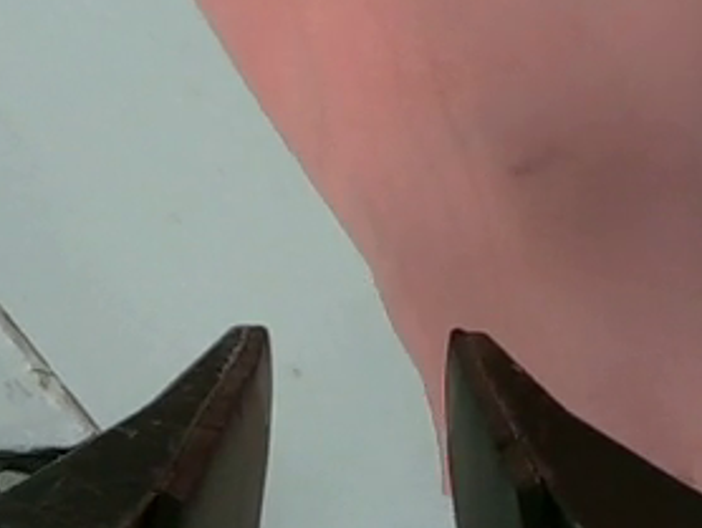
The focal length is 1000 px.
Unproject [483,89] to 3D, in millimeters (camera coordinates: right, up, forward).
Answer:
(26, 34, 190)

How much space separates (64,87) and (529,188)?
11.4cm

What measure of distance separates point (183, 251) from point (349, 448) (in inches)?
2.95

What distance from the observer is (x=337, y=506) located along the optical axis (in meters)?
0.307

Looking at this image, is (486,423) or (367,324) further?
(367,324)

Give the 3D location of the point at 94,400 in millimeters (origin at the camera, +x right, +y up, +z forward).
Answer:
(-82, -44, 323)

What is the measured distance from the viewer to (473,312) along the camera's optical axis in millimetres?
231

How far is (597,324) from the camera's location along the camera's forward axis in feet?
0.718

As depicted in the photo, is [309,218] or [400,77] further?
[309,218]

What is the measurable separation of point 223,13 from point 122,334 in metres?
0.125

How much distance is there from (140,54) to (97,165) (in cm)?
4.1

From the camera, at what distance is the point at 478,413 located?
0.391ft

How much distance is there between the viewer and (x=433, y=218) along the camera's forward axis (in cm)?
21.8

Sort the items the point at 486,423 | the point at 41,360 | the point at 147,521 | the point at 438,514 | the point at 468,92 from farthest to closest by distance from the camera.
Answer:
the point at 41,360, the point at 438,514, the point at 468,92, the point at 486,423, the point at 147,521

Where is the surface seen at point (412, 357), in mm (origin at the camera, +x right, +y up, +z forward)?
(15, -23, 249)

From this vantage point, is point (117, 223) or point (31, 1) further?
point (117, 223)

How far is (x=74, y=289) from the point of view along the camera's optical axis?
0.945ft

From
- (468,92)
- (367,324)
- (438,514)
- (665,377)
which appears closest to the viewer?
(468,92)

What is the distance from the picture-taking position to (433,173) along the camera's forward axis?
21.0 centimetres

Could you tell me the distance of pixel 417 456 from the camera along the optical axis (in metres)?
0.275

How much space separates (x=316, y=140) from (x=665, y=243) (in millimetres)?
76

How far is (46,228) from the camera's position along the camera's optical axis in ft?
0.902

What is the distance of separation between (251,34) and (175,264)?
83 mm
